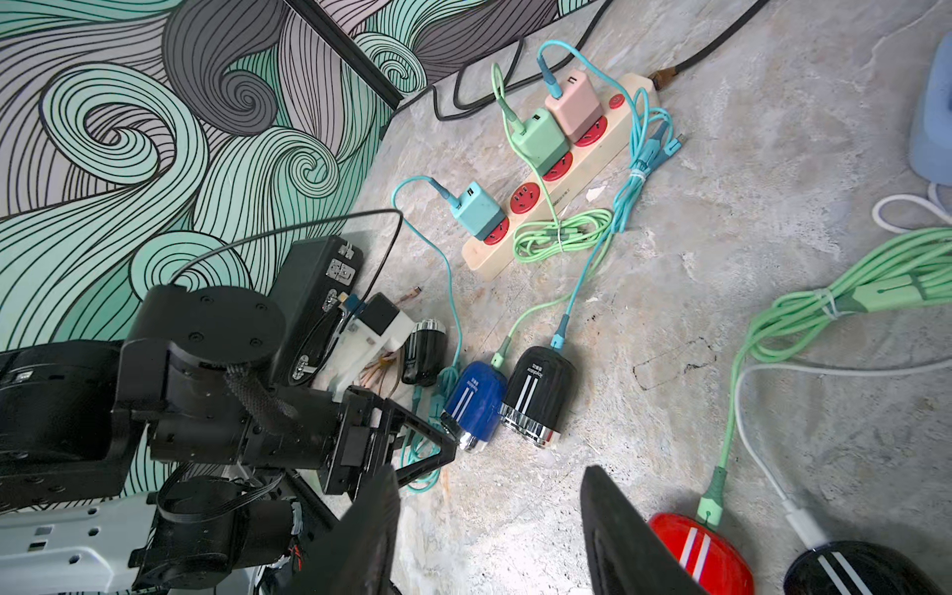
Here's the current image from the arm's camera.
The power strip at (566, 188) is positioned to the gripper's right.
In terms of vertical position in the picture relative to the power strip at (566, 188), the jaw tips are further down.
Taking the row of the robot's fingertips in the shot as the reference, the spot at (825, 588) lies below it.
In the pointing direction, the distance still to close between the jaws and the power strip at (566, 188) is 29.8cm.
